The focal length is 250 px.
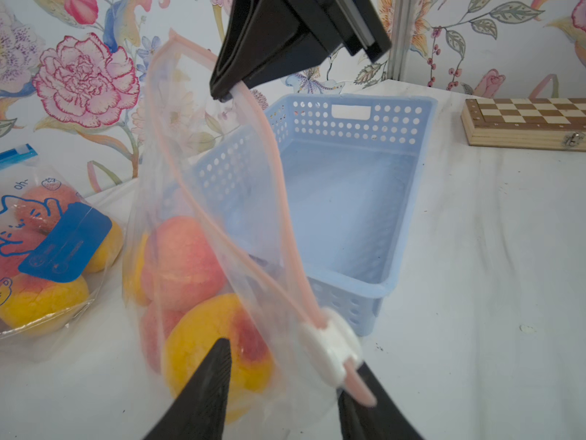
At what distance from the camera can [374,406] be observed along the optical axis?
2.58 inches

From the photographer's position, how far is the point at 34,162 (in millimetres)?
288

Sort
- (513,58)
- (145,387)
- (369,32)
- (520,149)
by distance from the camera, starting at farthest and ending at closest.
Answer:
(513,58) → (520,149) → (145,387) → (369,32)

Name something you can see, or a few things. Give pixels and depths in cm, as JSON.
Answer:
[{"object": "white slider", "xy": [330, 350], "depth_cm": 7.1}]

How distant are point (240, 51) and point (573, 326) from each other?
0.311m

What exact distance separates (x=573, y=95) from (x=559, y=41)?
9.9 cm

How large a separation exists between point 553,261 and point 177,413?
1.114 feet

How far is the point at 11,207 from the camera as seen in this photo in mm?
240

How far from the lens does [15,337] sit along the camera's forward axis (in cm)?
22.0

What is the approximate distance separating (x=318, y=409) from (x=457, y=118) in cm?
52.6

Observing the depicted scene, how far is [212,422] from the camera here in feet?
0.249

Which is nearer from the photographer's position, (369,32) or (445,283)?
(369,32)

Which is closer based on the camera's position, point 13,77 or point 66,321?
point 66,321

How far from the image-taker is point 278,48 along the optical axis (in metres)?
0.125

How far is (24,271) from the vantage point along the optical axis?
0.219 m

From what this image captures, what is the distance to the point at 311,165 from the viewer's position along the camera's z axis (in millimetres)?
414

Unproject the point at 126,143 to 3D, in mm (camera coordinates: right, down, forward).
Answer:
(-327, -140, 467)

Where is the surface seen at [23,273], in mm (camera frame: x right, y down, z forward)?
(-250, 46, 219)
